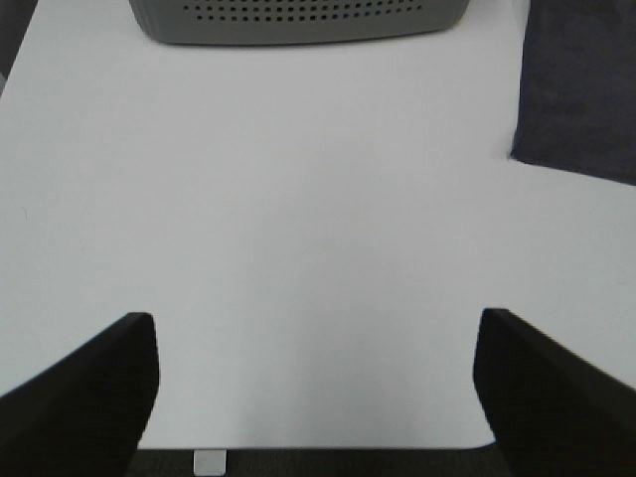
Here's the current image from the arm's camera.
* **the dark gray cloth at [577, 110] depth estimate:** 18.3 in
